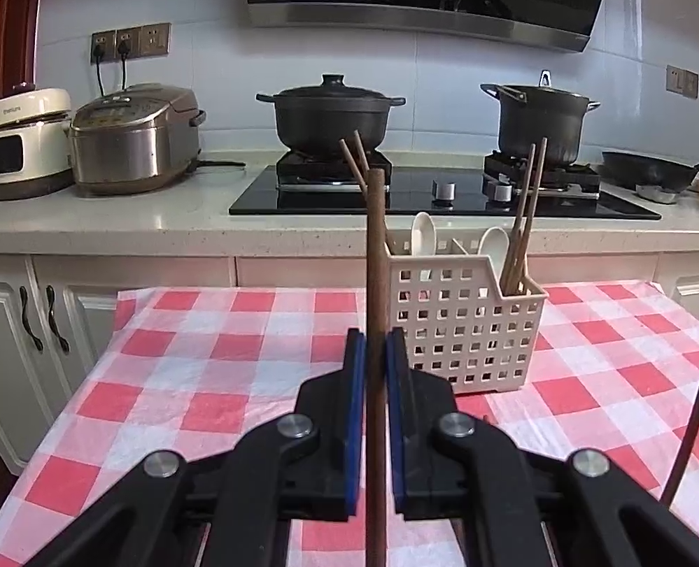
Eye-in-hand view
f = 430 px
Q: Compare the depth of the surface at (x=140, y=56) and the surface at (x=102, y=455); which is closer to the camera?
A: The surface at (x=102, y=455)
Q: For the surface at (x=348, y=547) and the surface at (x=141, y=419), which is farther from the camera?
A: The surface at (x=141, y=419)
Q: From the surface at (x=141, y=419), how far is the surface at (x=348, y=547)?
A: ~223 mm
